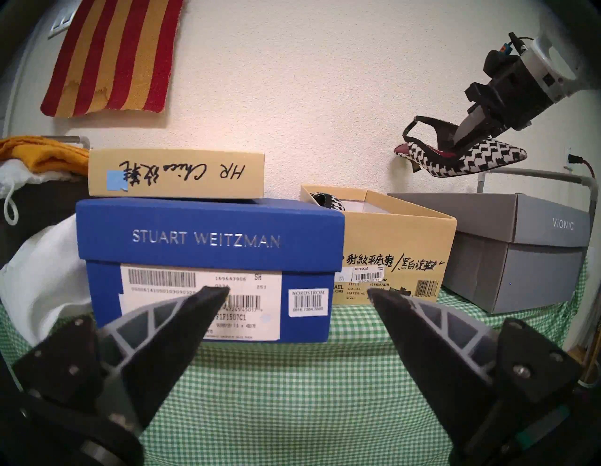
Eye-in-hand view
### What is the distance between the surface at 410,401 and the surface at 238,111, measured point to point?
Approximately 53.1cm.

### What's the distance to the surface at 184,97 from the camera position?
Approximately 42.2cm.

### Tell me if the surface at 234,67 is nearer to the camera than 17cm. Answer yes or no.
No.

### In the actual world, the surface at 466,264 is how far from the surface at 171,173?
Approximately 30.9cm.

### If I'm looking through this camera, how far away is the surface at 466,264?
Approximately 23.7cm.

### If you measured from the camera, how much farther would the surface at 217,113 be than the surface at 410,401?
Approximately 22.1cm.

